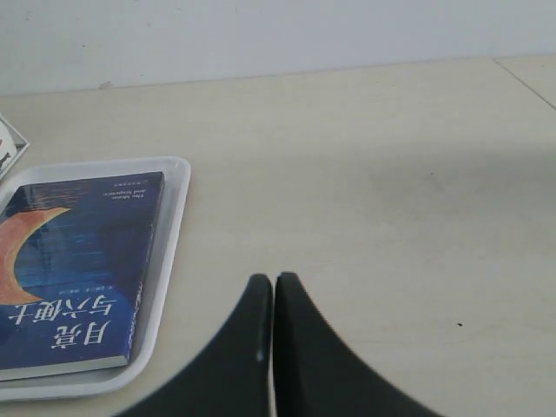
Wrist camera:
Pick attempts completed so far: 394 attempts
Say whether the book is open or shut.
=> The book is shut.
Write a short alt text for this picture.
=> A dark blue book with an orange crescent on its cover lies in a pale tray on a light tabletop, with dark gripper fingers in the foreground.
Compute the depth of point (97, 144) in camera coordinates. Roughly is fine. Tell me briefly.
=> Point (97, 144) has a depth from the camera of 52 centimetres.
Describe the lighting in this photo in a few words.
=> Soft, fairly even light with faint shadows
I'm wondering how far point (435, 21) is from the tray at (167, 261). Roughly is fine. Answer in a sentence.
=> Between the tray at (167, 261) and point (435, 21), the distance is 51 centimetres.
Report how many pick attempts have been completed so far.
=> So far, 394 pick attempts have been completed.
